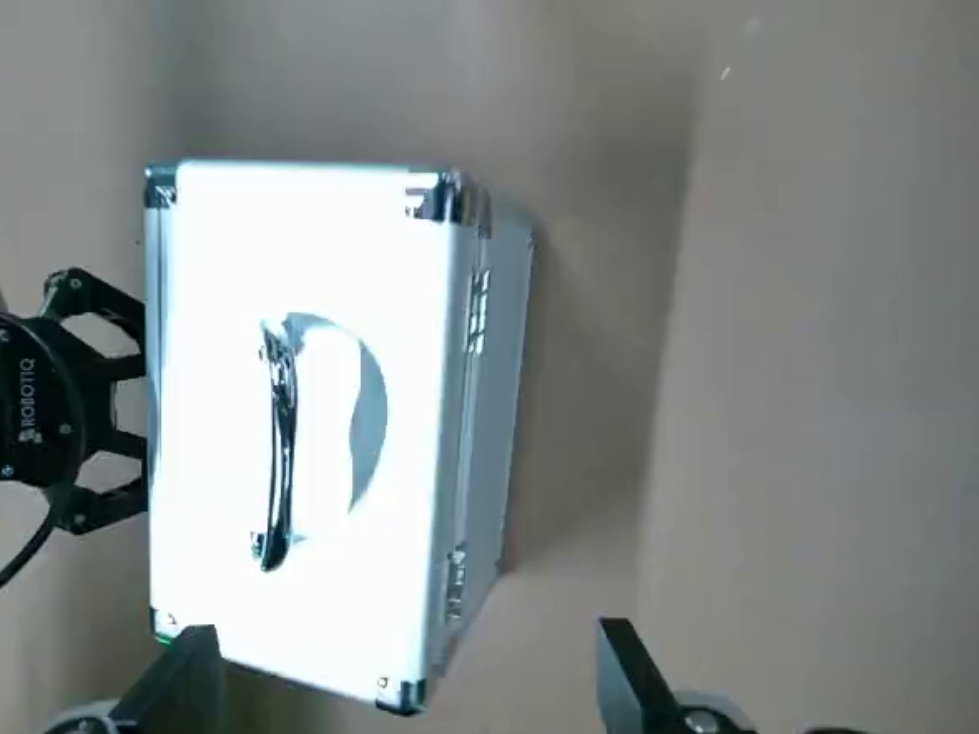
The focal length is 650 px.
In the left-right direction, how far is the case lid at pixel column 313, row 415 from the fingers? Answer in a sentence. Measured left/right from the fingertips, the case lid at pixel column 313, row 415 sits 52 mm left.
The case lid at pixel column 313, row 415: how far in front of the fingers, along the direction the hand points? Answer in a sentence. For the fingertips to be even with the case lid at pixel column 313, row 415, the arm must advance 134 mm.
